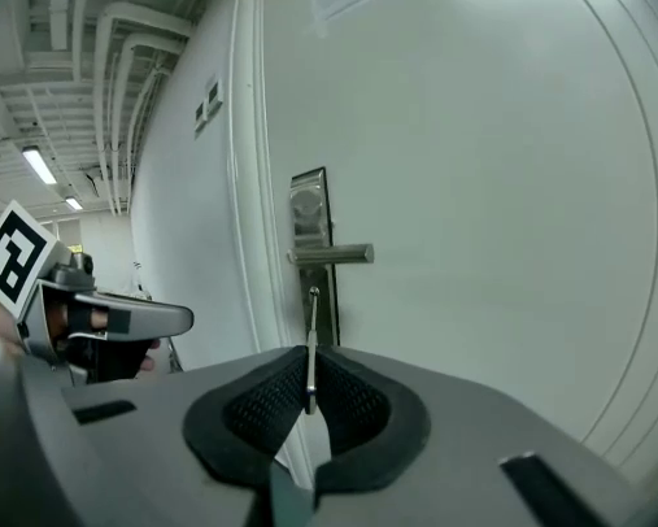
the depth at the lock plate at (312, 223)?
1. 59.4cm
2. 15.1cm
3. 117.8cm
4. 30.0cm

4

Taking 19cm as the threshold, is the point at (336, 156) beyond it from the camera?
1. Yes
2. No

1

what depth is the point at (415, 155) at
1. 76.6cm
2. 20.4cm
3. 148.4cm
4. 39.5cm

2

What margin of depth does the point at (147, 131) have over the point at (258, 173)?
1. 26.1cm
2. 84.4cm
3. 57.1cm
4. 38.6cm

2

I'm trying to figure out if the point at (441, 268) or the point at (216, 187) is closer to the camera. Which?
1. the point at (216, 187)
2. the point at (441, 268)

2

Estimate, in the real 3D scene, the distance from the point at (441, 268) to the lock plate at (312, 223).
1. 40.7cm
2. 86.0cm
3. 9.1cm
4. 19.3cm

4

